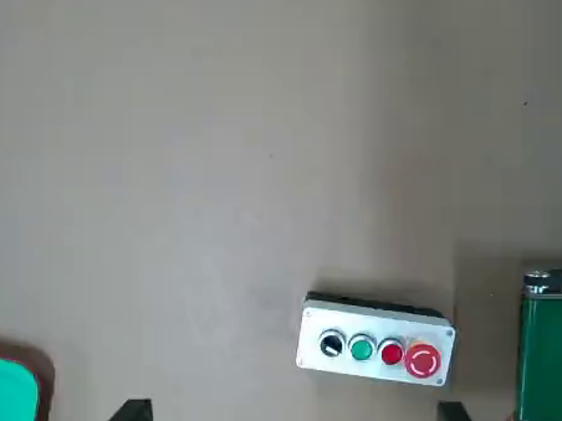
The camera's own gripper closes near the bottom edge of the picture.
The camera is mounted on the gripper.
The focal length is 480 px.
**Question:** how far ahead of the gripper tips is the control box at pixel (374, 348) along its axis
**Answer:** Approximately 36 cm.

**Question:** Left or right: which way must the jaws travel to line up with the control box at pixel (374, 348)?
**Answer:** Going by the photo, right.

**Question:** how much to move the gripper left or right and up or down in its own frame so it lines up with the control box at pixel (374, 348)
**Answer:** Shift 6 cm to the right and 10 cm down.

